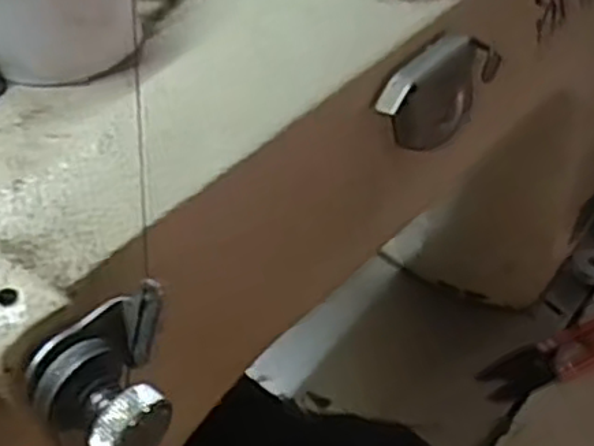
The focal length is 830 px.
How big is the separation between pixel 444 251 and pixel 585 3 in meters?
0.16

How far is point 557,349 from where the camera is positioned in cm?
42.8

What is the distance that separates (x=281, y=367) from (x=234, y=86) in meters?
0.25

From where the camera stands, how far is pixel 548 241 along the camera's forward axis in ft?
1.34

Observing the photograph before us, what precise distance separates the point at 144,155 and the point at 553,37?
0.554ft

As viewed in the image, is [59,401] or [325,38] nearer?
[59,401]

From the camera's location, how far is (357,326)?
1.414ft

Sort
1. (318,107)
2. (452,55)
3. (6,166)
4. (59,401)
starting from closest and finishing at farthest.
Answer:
1. (59,401)
2. (6,166)
3. (318,107)
4. (452,55)

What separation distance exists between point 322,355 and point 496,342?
92mm

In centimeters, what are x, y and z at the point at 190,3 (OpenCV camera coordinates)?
(-2.6, -5.4, 20.4)

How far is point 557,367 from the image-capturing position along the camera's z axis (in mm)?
417

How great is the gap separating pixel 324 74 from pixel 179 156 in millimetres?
44

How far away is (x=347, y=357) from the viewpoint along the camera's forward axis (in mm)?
418

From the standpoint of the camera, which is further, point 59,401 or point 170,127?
point 170,127

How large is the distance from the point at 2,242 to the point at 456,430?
290 mm

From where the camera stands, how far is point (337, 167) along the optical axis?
0.662ft

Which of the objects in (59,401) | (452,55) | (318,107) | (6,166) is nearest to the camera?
(59,401)

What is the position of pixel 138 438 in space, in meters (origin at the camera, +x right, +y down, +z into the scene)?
(-0.026, 0.036, 0.138)

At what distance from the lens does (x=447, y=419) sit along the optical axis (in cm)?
39.6

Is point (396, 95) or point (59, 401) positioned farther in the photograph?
point (396, 95)

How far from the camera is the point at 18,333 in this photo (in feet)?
0.45

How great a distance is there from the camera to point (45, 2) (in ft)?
0.55

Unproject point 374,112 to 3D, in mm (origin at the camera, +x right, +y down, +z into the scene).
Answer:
(19, -27, 205)
